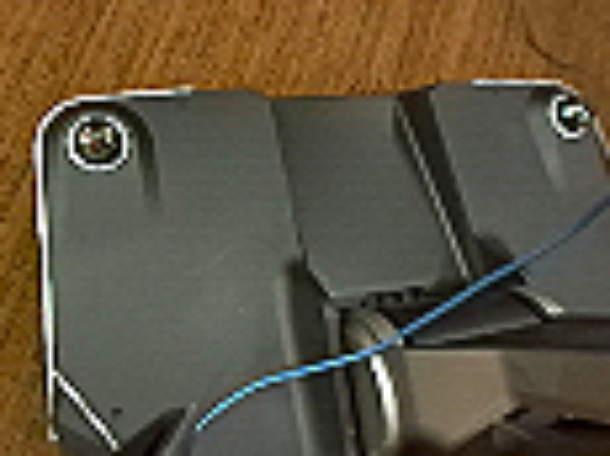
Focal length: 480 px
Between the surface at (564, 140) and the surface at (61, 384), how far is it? 0.60m
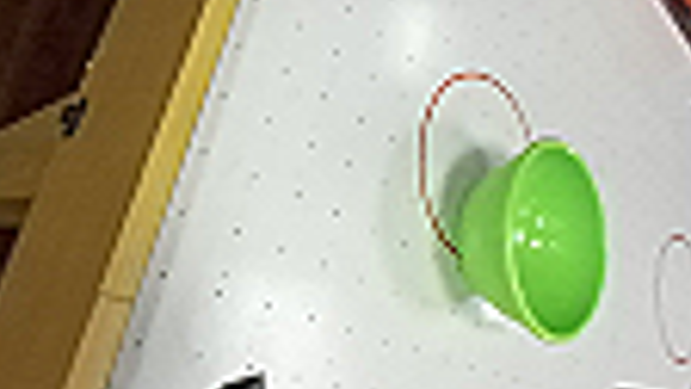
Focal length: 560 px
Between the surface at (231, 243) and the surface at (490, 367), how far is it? 0.21m
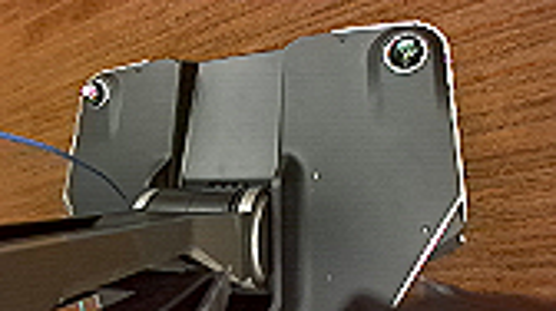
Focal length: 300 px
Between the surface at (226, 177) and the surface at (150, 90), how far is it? 0.22m
